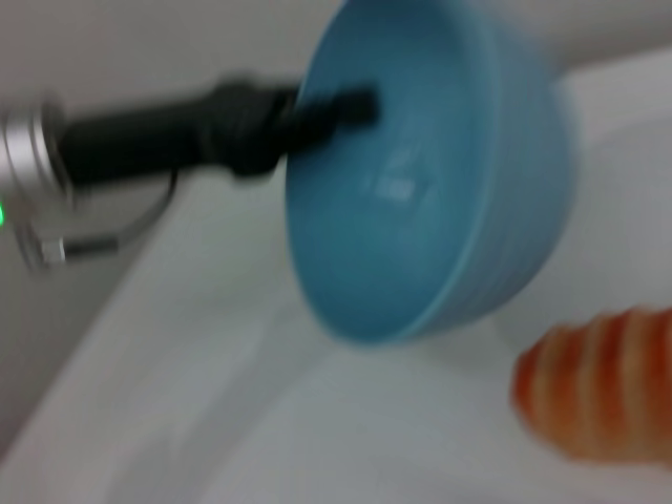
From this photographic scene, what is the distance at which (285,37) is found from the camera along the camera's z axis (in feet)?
1.77

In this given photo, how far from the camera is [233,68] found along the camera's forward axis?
2.011 feet

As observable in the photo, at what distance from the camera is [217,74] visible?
0.63 meters

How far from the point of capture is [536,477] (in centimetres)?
28.6

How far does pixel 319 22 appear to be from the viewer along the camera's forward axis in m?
0.52

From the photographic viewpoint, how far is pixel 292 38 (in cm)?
54.0

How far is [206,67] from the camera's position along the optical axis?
0.62 metres
